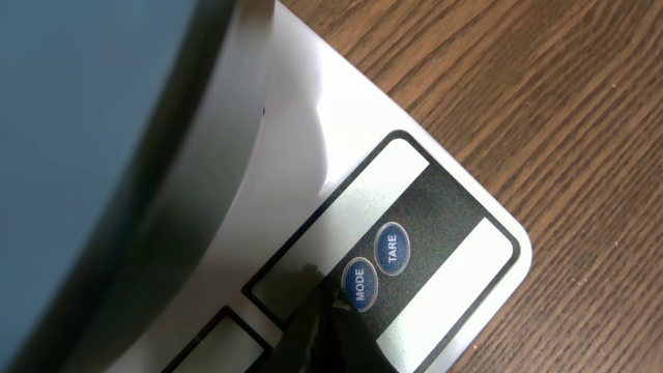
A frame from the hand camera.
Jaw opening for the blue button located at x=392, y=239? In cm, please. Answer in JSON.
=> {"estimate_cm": 1.1}
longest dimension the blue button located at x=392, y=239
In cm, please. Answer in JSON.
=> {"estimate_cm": 1.6}
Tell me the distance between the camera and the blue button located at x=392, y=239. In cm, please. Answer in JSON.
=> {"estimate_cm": 10.1}
